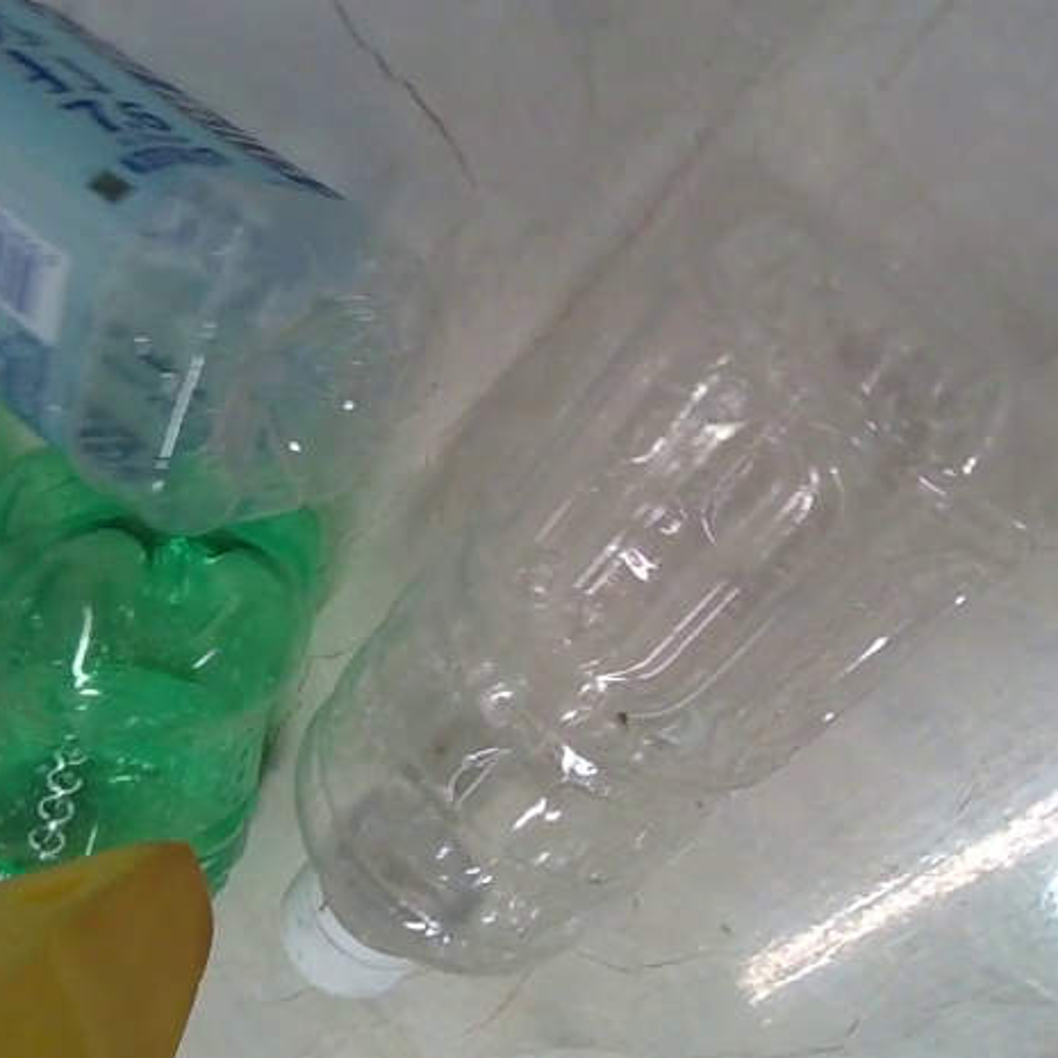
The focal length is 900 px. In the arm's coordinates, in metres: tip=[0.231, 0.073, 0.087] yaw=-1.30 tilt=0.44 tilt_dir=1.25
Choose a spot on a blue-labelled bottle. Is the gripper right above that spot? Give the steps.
Blue-labelled bottle: at (124, 274)
Spot straight below the gripper: (792, 664)
Offset right in the image ≈ -0.087 m
Offset up in the image ≈ 0.066 m
Image right, in the arm's axes = (cos(yaw), sin(yaw)) = (cos(-1.30), sin(-1.30)) = (0.267, -0.964)
Image up, in the arm's axes = (-sin(yaw), cos(yaw)) = (0.964, 0.267)
Move = offset right * image right + offset up * image up = -0.087 * (0.267, -0.964) + 0.066 * (0.964, 0.267) = (0.040, 0.101) m
New position = tip + move = (0.231, 0.073) + (0.040, 0.101) = (0.271, 0.174) m
Length of the move = sqrt(0.040^2 + 0.101^2) = 0.109 m
Lined up (within 0.02 m)? 0.109 >= 0.02, so no
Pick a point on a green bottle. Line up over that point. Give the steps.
Green bottle: at (101, 660)
Spot straight below the gripper: (792, 664)
Offset right in the image ≈ -0.109 m
Offset up in the image ≈ 0.003 m
Image right, in the arm's axes = (cos(yaw), sin(yaw)) = (cos(-1.30), sin(-1.30)) = (0.267, -0.964)
Image up, in the arm's axes = (-sin(yaw), cos(yaw)) = (0.964, 0.267)
Move = offset right * image right + offset up * image up = -0.109 * (0.267, -0.964) + 0.003 * (0.964, 0.267) = (-0.026, 0.106) m
New position = tip + move = (0.231, 0.073) + (-0.026, 0.106) = (0.205, 0.179) m
Length of the move = sqrt((-0.026)^2 + 0.106^2) = 0.109 m
Lined up already (within 0.02 m)? 0.109 >= 0.02, so no
